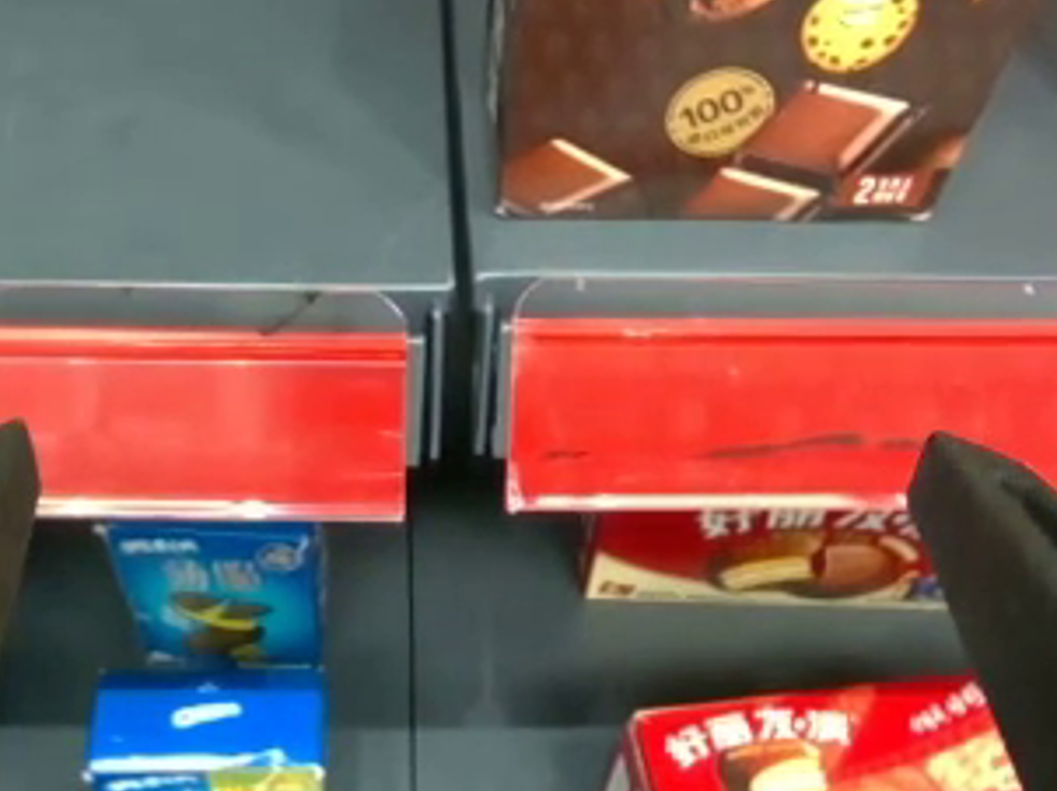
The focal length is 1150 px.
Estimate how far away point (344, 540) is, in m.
0.680
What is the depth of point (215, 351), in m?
0.221
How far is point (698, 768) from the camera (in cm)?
49.1
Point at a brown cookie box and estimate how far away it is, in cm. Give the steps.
Location: (652, 68)
Opposite edges: (495, 45), (1009, 45)
Apparent size = 1009 - 495 = 514 px
Physical size ≈ 9.0 cm
Depth = focal length * physical size / apparent size = 1150 * 9.0 / 514 = 20.1 cm
